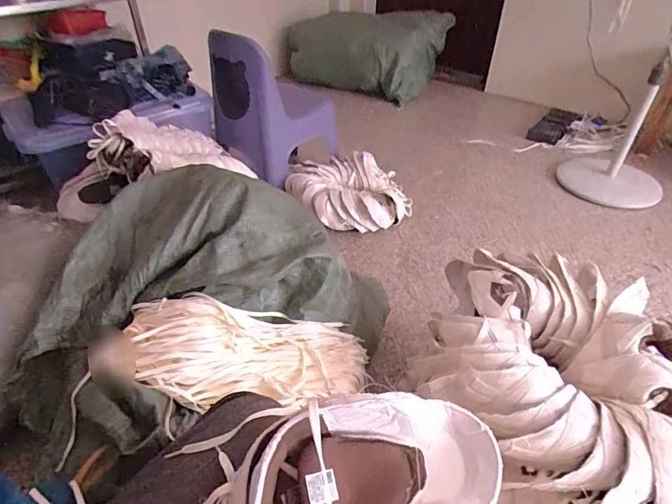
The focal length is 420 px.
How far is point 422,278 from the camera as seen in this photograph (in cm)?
125.5

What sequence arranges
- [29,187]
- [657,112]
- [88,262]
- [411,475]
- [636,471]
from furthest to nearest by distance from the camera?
[657,112] > [29,187] > [88,262] > [636,471] > [411,475]

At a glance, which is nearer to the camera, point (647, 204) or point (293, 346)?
point (293, 346)

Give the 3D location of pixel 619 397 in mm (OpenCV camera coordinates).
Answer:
(398, 205, 597)

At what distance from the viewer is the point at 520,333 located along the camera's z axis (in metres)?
0.699

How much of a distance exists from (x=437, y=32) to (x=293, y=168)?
3.922ft

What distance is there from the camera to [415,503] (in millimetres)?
365

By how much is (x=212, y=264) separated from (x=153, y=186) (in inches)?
12.03

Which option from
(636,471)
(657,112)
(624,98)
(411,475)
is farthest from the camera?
(624,98)

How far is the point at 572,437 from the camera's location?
1.780 ft

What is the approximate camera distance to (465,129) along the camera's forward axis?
1896mm

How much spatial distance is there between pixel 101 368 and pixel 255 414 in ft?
1.284

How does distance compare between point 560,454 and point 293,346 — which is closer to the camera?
point 560,454

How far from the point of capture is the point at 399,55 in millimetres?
2015

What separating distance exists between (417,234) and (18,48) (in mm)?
1732

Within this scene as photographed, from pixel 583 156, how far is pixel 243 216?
60.39 inches

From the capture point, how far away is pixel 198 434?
1.490ft

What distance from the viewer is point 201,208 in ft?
2.662

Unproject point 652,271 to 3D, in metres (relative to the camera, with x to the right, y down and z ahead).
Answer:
(0.937, 0.057, 1.268)

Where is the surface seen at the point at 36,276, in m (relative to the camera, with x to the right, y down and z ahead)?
(-0.635, 0.052, 0.888)

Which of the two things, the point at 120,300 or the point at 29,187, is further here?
the point at 29,187

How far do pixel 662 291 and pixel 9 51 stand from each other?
2480 millimetres

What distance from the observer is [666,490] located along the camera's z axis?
515 millimetres
